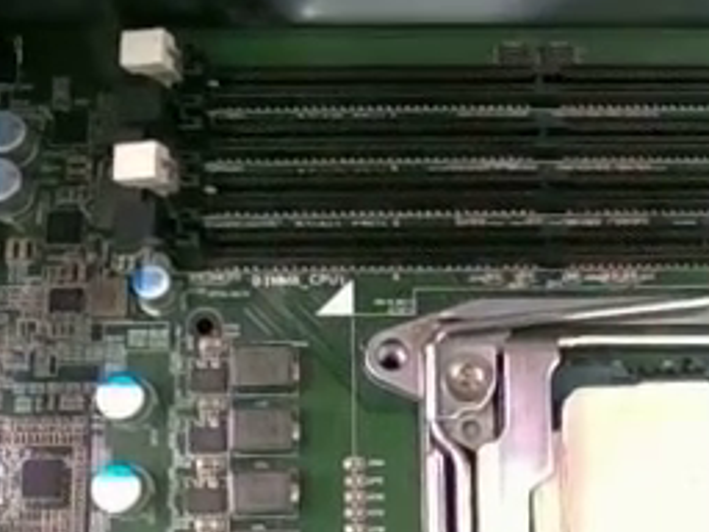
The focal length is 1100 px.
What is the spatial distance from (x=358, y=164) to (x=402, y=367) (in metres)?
0.04

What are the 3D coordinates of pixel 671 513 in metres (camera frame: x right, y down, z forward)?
(0.051, 0.040, 0.174)

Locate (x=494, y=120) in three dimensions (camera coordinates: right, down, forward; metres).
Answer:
(0.025, -0.026, 0.198)

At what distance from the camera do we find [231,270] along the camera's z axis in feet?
0.63

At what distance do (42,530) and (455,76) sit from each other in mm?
107

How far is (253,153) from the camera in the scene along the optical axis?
196 millimetres

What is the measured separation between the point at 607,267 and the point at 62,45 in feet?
0.35

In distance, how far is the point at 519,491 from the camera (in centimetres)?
17.7

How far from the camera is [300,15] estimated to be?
0.21 m

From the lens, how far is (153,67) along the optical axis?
0.19m

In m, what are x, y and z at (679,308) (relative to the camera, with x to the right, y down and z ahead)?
(0.056, 0.007, 0.188)

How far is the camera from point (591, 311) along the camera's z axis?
0.614 feet

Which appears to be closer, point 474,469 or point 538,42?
point 474,469

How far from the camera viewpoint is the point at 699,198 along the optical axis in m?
0.19

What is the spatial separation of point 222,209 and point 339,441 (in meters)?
0.04

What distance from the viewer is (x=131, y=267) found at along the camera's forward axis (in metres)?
0.19

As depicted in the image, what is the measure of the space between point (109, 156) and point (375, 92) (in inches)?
1.92

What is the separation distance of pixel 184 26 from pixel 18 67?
0.03 metres

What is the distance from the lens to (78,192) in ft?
0.65
